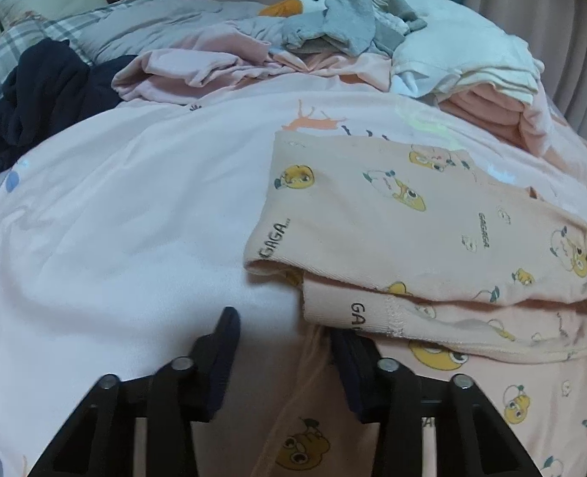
the pink bedspread at <137, 212> depth value: 5.8 inches
point <291, 97> distance from lens: 9.8 inches
the small peach garment at <391, 221>-point <335, 149> closer to camera: The small peach garment at <391, 221>
viewer distance to point <141, 335>: 4.0 inches
nearest pick (point <234, 97>, point <298, 28>): Point <234, 97>
point <130, 85> z distance from camera: 10.6 inches
point <404, 89> camera depth: 11.8 inches
dist the small peach garment at <391, 221> to point <141, 335>: 5.5 inches
